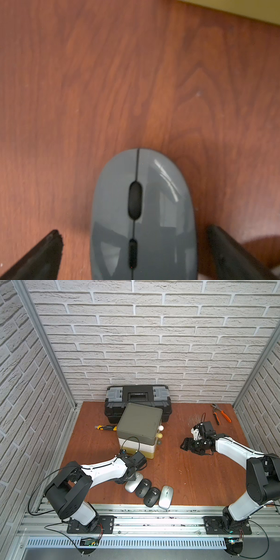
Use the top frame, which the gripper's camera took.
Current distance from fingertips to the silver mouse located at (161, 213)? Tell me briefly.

22 mm from the fingertips.

